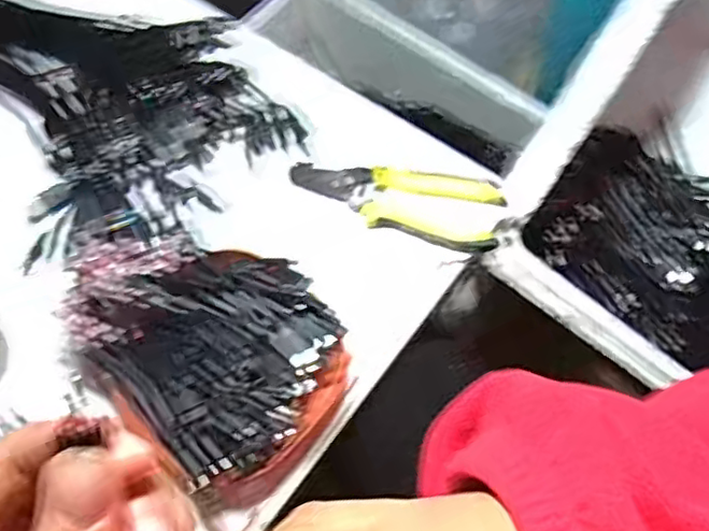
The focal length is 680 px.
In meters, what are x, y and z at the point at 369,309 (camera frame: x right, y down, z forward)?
(0.011, 0.030, 0.477)

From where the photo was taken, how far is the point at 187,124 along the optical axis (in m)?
0.533

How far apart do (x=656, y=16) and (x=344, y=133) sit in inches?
10.02

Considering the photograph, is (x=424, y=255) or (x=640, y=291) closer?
(x=424, y=255)

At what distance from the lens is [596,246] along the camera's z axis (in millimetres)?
584

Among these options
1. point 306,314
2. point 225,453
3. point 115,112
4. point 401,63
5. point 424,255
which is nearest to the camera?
point 225,453

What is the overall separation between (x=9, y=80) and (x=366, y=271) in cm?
35.2

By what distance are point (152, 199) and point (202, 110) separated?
0.079m

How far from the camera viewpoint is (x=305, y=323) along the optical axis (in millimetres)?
431

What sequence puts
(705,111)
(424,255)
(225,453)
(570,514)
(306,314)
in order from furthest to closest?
(705,111) → (424,255) → (306,314) → (225,453) → (570,514)

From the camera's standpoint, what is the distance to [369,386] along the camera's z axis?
0.456 meters

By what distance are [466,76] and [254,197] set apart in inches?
18.66

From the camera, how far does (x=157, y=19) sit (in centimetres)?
60.3

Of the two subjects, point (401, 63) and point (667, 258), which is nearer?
point (667, 258)

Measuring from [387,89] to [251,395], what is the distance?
768mm

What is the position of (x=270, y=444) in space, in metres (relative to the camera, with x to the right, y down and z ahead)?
(-0.048, 0.104, 0.403)

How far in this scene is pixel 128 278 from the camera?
45.2cm

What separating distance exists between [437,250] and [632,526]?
0.281 metres

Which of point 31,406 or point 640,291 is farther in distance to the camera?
point 640,291

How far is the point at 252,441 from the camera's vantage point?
395mm

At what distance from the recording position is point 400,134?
526 mm

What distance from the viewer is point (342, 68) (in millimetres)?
1083

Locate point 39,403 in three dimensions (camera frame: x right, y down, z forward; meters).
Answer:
(-0.198, 0.087, 0.448)
